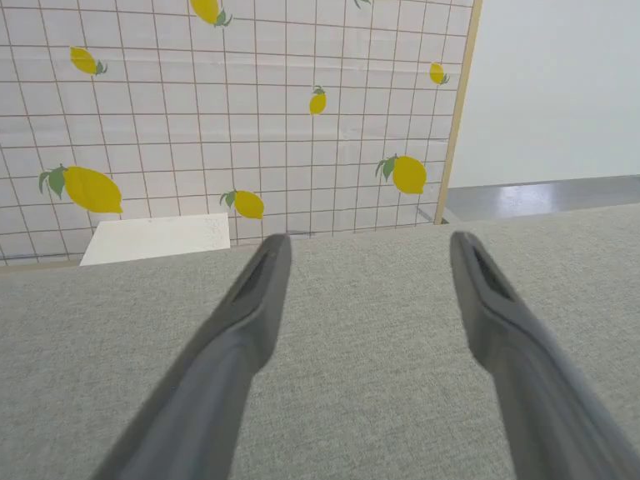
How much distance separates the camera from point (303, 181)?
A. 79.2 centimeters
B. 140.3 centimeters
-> A.
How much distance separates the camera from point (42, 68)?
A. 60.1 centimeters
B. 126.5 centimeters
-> A.
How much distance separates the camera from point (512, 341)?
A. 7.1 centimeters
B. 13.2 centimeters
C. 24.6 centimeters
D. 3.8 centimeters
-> A.
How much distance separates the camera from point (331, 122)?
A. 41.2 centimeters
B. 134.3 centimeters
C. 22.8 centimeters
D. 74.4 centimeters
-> D.
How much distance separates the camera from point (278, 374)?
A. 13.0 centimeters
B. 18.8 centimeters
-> B.
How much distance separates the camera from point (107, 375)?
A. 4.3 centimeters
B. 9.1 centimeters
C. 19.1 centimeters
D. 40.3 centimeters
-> C.
